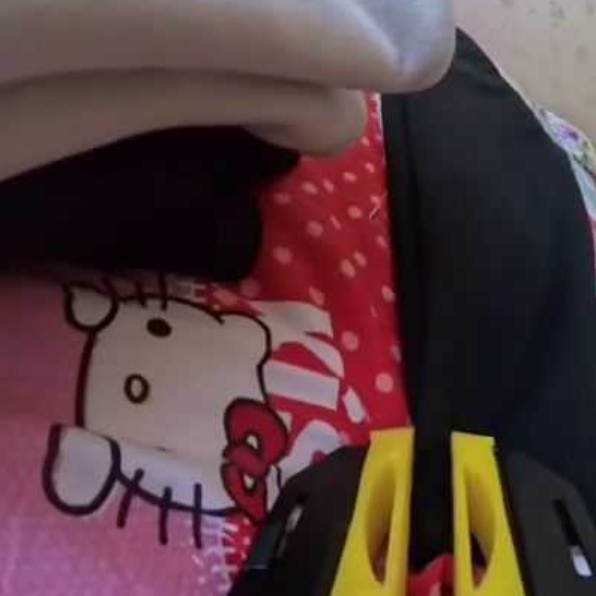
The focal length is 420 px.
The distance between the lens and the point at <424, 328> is 0.18 metres.
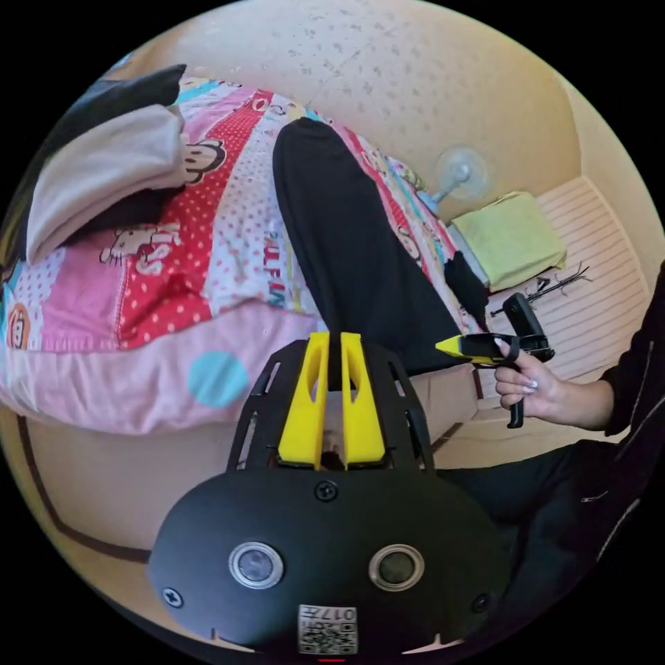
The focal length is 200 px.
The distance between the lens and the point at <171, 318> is 0.15 metres.
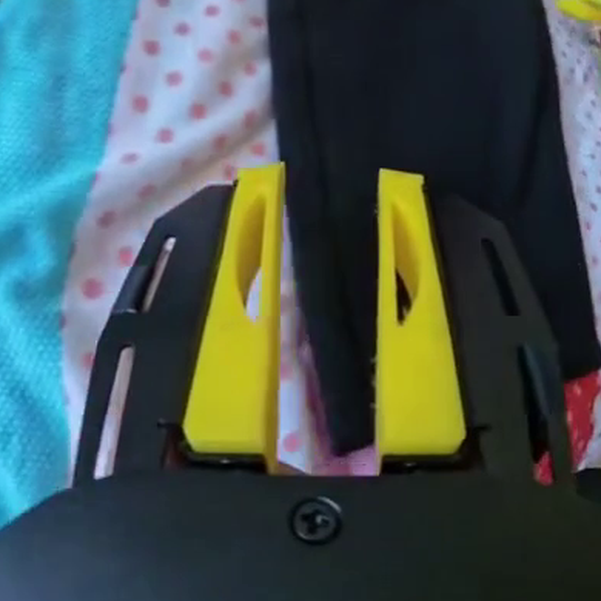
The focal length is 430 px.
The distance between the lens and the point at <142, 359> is 0.08 metres.
